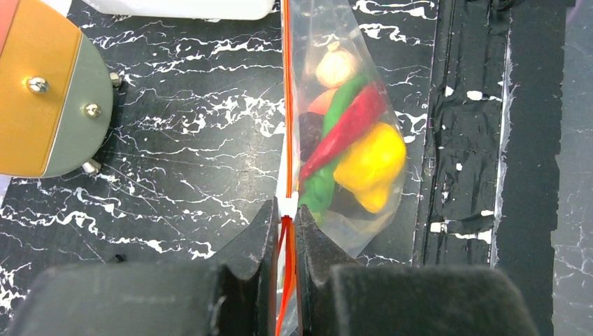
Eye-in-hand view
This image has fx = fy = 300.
Identify the one closer to the camera: the surface at x=55, y=159 or the surface at x=57, y=252. Answer: That would be the surface at x=55, y=159.
Does the camera see the surface at x=407, y=284 at a greater distance than the surface at x=171, y=204? Return a boolean. Answer: false
If you measured straight from the surface at x=133, y=28 to the surface at x=55, y=159 with a ruler, what would you get? Report lengths in cm. Answer: Approximately 28.4 centimetres.
please estimate depth for the surface at x=485, y=87
Report lengths in cm. Answer: The camera is 35.3 centimetres from the surface at x=485, y=87.
Please tell me the depth of the surface at x=133, y=28 as seen from the camera. Report lengths in cm. Answer: Roughly 54.6 centimetres from the viewpoint.
camera to the surface at x=422, y=283 distance pls
Report lengths in cm. Answer: It's about 3.3 centimetres away.
Report the point-to-point distance between the surface at x=407, y=284 and the surface at x=57, y=252. Report lengths in cm. Answer: My estimate is 60.6 centimetres.
